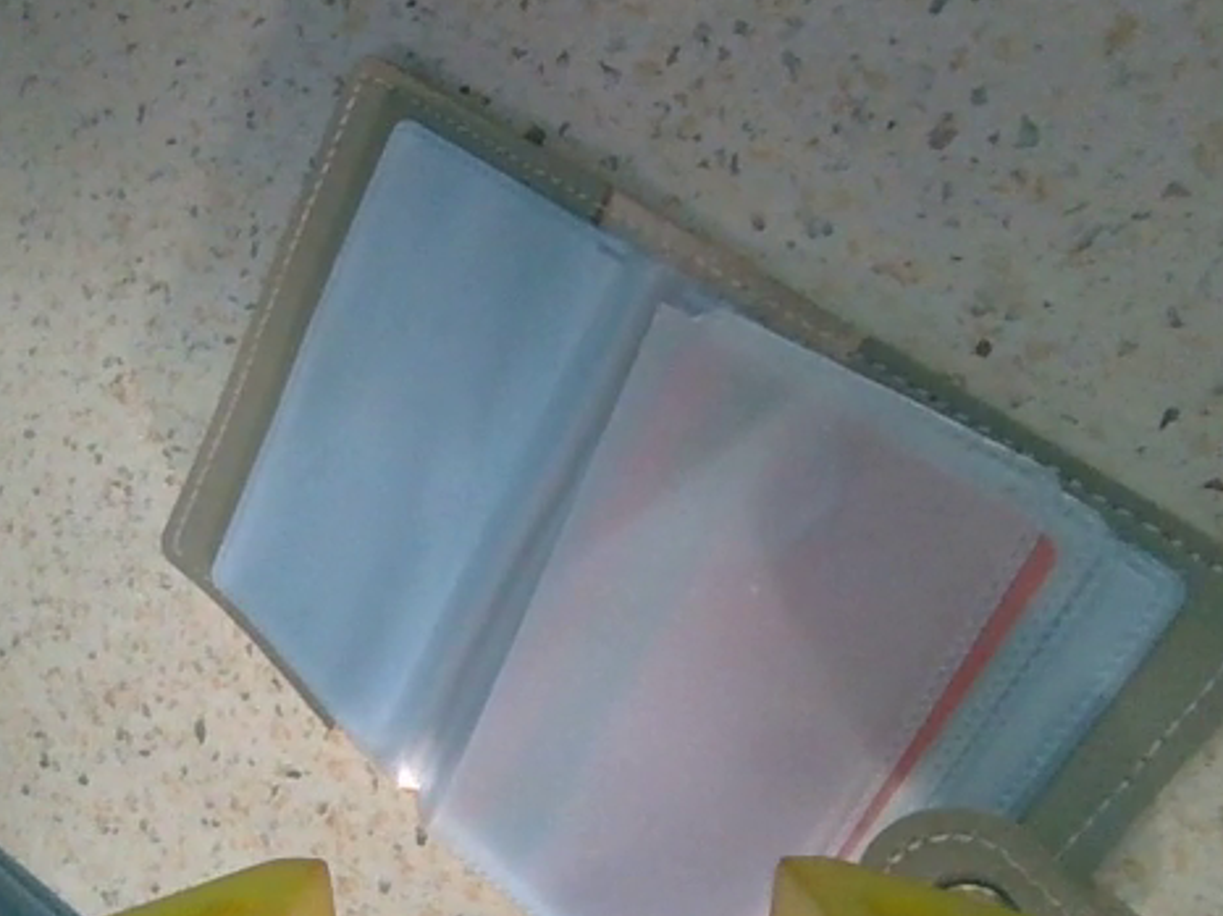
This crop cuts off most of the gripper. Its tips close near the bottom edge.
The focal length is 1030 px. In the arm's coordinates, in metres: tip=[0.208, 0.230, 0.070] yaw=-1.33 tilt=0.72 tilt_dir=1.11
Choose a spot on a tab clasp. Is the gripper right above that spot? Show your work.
Tab clasp: pixel (980, 849)
Going straight down, the gripper lands at: (777, 780)
Error right in the image: about 0.029 m
Error up in the image: about -0.001 m
Image right, in the arm's axes = (cos(yaw), sin(yaw)) = (cos(-1.33), sin(-1.33)) = (0.238, -0.971)
Image up, in the arm's axes = (-sin(yaw), cos(yaw)) = (0.971, 0.238)
Move = error right * image right + error up * image up = 0.029 * (0.238, -0.971) + (-0.001) * (0.971, 0.238) = (0.006, -0.028) m
New position = tip + move = (0.208, 0.230) + (0.006, -0.028) = (0.214, 0.202) m
Length of the move = sqrt(0.006^2 + (-0.028)^2) = 0.029 m
Lined up (within 0.02 m)? 0.029 >= 0.02, so no
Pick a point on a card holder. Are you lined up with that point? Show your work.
Card holder: pixel (717, 602)
Going straight down, the gripper lands at: (777, 780)
Error right in the image: about -0.008 m
Error up in the image: about 0.025 m
Image right, in the arm's axes = (cos(yaw), sin(yaw)) = (cos(-1.33), sin(-1.33)) = (0.238, -0.971)
Image up, in the arm's axes = (-sin(yaw), cos(yaw)) = (0.971, 0.238)
Move = error right * image right + error up * image up = -0.008 * (0.238, -0.971) + 0.025 * (0.971, 0.238) = (0.022, 0.014) m
New position = tip + move = (0.208, 0.230) + (0.022, 0.014) = (0.230, 0.244) m
Length of the move = sqrt(0.022^2 + 0.014^2) = 0.026 m
Lined up (within 0.02 m)? 0.026 >= 0.02, so no
